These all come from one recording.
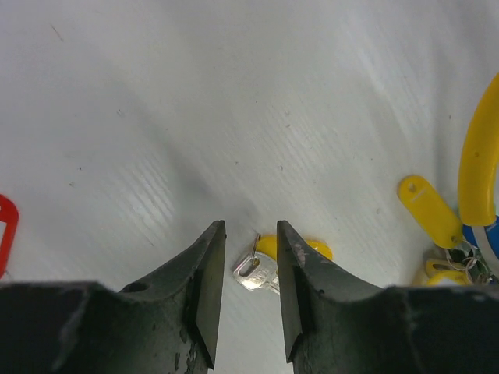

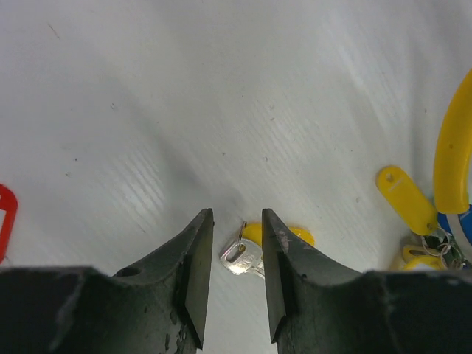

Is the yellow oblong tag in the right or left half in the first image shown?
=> Right.
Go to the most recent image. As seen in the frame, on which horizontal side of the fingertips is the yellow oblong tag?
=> Right.
